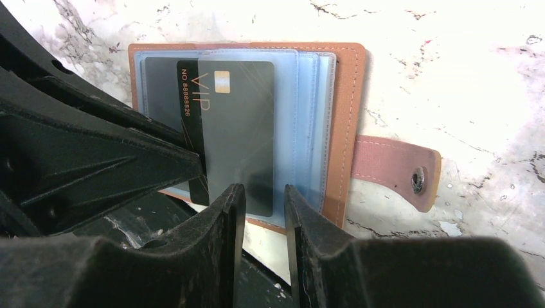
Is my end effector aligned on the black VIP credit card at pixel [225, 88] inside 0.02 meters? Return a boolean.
False
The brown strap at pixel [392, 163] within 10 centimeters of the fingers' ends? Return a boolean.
True
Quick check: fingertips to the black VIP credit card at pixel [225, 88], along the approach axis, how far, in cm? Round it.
4 centimeters.
